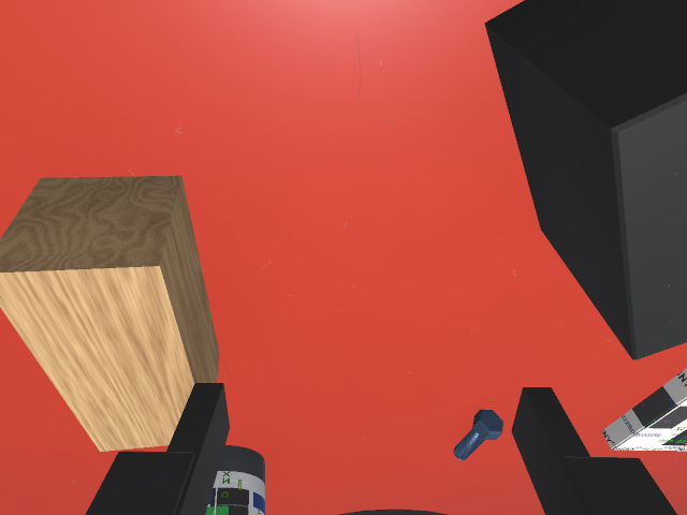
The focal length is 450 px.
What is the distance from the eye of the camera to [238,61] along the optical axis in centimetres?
12.0

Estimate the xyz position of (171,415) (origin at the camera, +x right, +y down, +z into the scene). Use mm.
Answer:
(-61, 56, 159)

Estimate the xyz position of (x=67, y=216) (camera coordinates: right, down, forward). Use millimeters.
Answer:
(-76, -11, 123)

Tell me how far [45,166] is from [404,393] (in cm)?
19.8

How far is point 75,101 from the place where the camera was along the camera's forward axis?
12.2 cm

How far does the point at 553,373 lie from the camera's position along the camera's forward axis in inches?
10.14

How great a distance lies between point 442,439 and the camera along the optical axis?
0.299 meters

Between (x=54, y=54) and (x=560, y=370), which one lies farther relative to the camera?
(x=560, y=370)

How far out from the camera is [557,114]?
0.322ft

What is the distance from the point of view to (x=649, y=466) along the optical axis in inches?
15.36

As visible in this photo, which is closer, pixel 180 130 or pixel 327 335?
pixel 180 130

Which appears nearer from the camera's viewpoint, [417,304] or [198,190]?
[198,190]

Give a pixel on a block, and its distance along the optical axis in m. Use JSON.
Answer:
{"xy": [607, 150], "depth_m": 0.082}

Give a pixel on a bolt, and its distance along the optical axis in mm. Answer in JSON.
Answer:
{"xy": [480, 431], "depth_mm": 270}

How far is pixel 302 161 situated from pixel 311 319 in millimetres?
79

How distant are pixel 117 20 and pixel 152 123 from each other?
2.7cm

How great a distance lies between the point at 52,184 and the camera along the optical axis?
5.26 inches

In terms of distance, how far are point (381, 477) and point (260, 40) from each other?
0.310 meters

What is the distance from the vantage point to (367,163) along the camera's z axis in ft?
0.481
